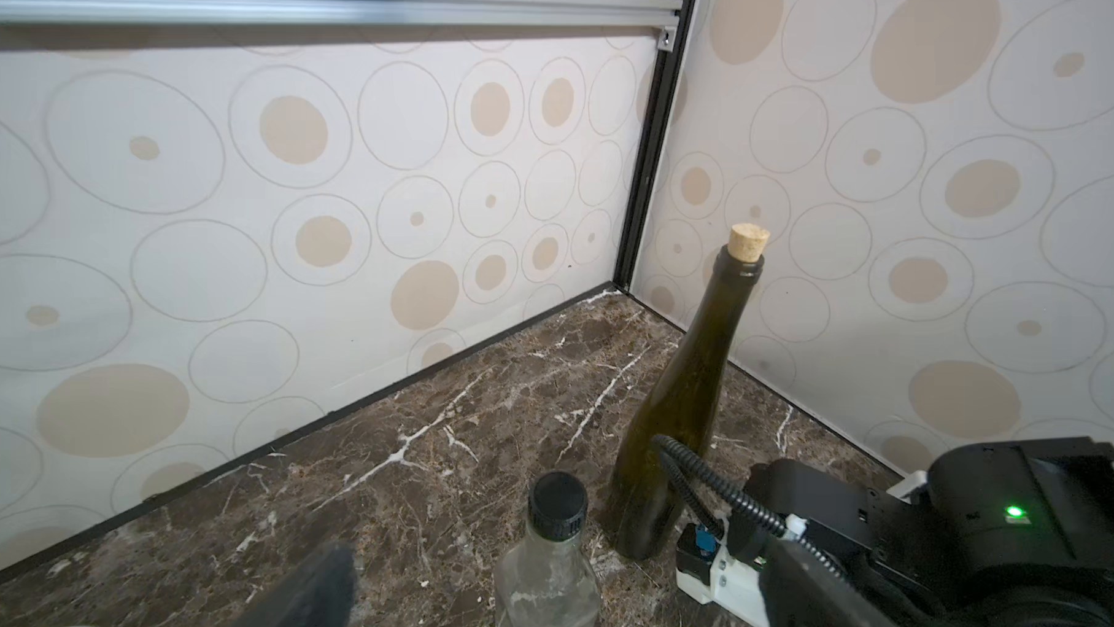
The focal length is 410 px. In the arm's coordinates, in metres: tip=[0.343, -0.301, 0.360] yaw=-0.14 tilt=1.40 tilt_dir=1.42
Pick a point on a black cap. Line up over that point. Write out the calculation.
Black cap: pixel (558, 491)
Going straight down, the gripper lands: below the image
Offset right in the image ≈ 0.008 m
Offset up in the image ≈ 0.068 m
Image right, in the arm's axes = (cos(yaw), sin(yaw)) = (cos(-0.14), sin(-0.14)) = (0.990, -0.140)
Image up, in the arm's axes = (-sin(yaw), cos(yaw)) = (0.140, 0.990)
Move = offset right × image right + offset up × image up = 0.008 × (0.990, -0.140) + 0.068 × (0.140, 0.990) = (0.017, 0.066) m
Target = tip + move = (0.343, -0.301) + (0.017, 0.066) = (0.360, -0.235) m
Distance to move = √(0.017² + 0.066²) = 0.068 m
Lined up before the move (within 0.02 m)? 0.068 ≥ 0.02, so no
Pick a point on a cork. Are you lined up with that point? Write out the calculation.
Cork: pixel (747, 235)
Going straight down, the gripper lands: below the image
Offset right in the image ≈ 0.116 m
Offset up in the image ≈ 0.186 m
Image right, in the arm's axes = (cos(yaw), sin(yaw)) = (cos(-0.14), sin(-0.14)) = (0.990, -0.140)
Image up, in the arm's axes = (-sin(yaw), cos(yaw)) = (0.140, 0.990)
Move = offset right × image right + offset up × image up = 0.116 × (0.990, -0.140) + 0.186 × (0.140, 0.990) = (0.141, 0.168) m
Target = tip + move = (0.343, -0.301) + (0.141, 0.168) = (0.484, -0.133) m
Distance to move = √(0.141² + 0.168²) = 0.219 m
Lined up (within 0.02 m)? 0.219 ≥ 0.02, so no
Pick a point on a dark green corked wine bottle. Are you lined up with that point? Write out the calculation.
Dark green corked wine bottle: pixel (677, 412)
Going straight down, the gripper lands: below the image
Offset right in the image ≈ 0.107 m
Offset up in the image ≈ 0.177 m
Image right, in the arm's axes = (cos(yaw), sin(yaw)) = (cos(-0.14), sin(-0.14)) = (0.990, -0.140)
Image up, in the arm's axes = (-sin(yaw), cos(yaw)) = (0.140, 0.990)
Move = offset right × image right + offset up × image up = 0.107 × (0.990, -0.140) + 0.177 × (0.140, 0.990) = (0.131, 0.160) m
Target = tip + move = (0.343, -0.301) + (0.131, 0.160) = (0.474, -0.141) m
Distance to move = √(0.131² + 0.160²) = 0.207 m
Lined up (within 0.02 m)? 0.207 ≥ 0.02, so no
